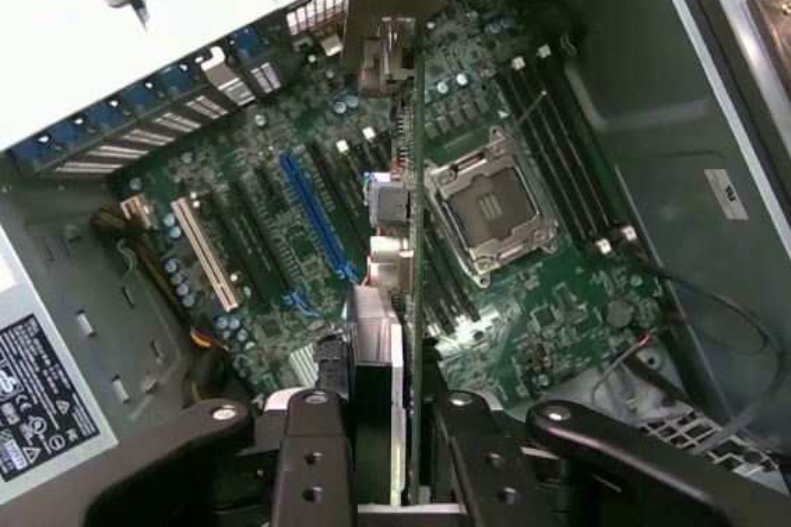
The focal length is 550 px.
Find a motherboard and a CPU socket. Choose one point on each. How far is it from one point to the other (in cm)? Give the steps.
Motherboard: pixel (257, 199), depth ≈ 39.3 cm
CPU socket: pixel (494, 218), depth ≈ 39.6 cm
Gap in the image plane ≈ 17.0 cm
Depth gap = 39.6 - 39.3 = 0.3 cm
Distance = √(gap in the image plane² + depth gap²) = √(17.0² + 0.3²) = 17.0 cm
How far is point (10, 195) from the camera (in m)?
0.267
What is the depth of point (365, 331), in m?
0.133
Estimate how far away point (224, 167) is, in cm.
39.2
